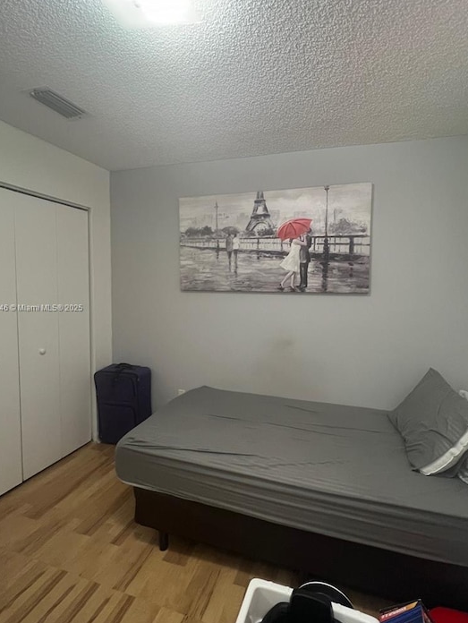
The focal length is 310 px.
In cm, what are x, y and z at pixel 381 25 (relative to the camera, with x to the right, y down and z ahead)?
(59, -114, 120)

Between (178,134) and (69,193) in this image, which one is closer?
(178,134)

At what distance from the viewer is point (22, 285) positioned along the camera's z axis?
236cm

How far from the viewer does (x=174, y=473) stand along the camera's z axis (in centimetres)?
170

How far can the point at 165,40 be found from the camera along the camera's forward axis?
1334 mm

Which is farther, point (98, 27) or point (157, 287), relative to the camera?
point (157, 287)

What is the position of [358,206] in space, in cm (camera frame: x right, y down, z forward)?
(94, -79, 228)

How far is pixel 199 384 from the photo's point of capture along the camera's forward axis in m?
2.87

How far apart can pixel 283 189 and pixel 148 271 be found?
1.42 m

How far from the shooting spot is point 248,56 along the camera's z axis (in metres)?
1.41

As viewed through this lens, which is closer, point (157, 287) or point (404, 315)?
point (404, 315)

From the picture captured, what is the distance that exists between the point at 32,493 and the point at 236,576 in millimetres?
1598

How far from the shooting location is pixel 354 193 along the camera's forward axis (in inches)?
89.7

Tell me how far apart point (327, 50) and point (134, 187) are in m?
2.06

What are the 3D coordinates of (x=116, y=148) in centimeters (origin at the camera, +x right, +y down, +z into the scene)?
(-90, -127, 248)

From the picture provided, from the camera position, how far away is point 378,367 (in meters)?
2.34

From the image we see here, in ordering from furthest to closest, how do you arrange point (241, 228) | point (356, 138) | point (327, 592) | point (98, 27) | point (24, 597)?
point (241, 228)
point (356, 138)
point (24, 597)
point (98, 27)
point (327, 592)

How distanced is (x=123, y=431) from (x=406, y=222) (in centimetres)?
291

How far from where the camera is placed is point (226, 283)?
269 centimetres

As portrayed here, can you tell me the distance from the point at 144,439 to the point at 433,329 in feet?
6.86

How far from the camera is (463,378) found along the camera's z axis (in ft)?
7.08

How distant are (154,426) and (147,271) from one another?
4.89 ft

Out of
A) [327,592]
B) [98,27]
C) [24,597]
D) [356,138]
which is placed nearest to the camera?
[327,592]
